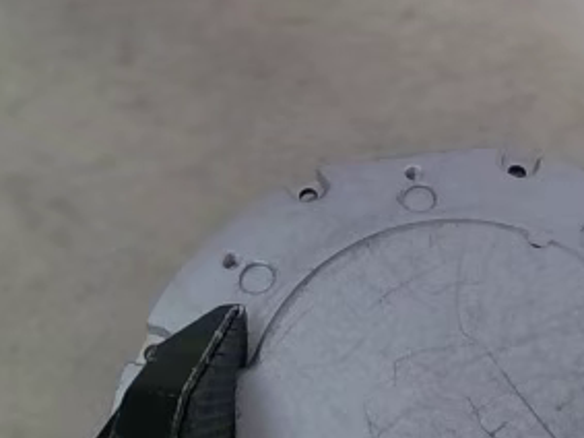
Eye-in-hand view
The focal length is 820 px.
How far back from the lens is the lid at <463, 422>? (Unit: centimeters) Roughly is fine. approximately 9 centimeters
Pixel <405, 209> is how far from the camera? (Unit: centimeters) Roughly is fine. approximately 12 centimeters
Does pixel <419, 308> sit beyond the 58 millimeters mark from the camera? yep
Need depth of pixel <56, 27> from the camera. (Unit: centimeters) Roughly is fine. approximately 19 centimeters
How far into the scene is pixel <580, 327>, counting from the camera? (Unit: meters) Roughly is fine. approximately 0.10 meters
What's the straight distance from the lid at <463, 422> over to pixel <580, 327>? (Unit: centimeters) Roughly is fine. approximately 2 centimeters
